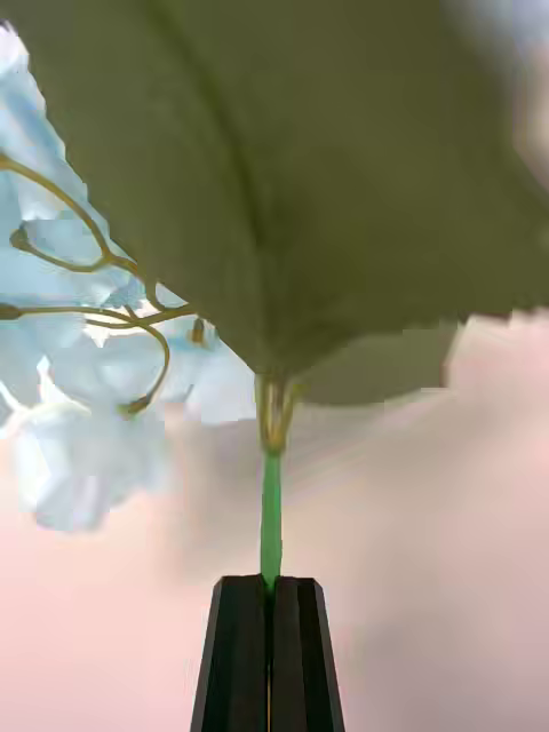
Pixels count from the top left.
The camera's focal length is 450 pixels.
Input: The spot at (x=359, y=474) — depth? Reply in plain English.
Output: Looks like 0.192 metres.
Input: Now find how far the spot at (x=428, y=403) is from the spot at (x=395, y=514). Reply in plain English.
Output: It comes to 0.052 metres.
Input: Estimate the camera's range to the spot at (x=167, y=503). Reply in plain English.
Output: I'd say 0.189 metres.
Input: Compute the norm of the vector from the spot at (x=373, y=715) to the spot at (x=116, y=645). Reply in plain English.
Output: Approximately 0.099 metres.
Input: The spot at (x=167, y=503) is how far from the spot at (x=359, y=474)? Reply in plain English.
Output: It's about 0.083 metres.
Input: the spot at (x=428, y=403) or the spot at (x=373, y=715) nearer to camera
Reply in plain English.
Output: the spot at (x=373, y=715)
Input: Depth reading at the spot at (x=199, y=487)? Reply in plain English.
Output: It's roughly 0.191 metres from the lens.
